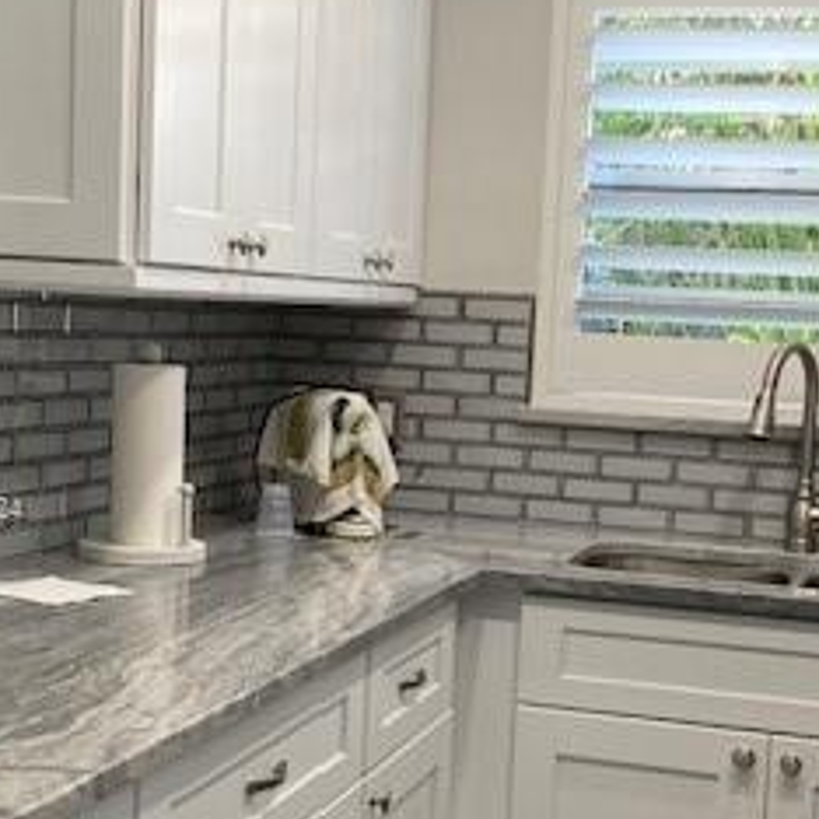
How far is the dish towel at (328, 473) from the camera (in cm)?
322.7
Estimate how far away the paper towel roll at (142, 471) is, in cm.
275.5
